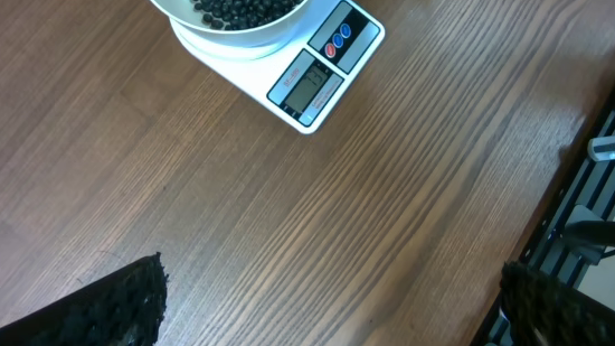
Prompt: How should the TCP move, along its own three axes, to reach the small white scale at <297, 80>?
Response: 46 millimeters to the left, then 29 millimeters down, then 301 millimeters forward

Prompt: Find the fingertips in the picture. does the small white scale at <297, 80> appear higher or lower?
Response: higher

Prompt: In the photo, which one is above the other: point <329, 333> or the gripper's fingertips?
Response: the gripper's fingertips

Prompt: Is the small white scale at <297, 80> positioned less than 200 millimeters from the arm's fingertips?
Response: no

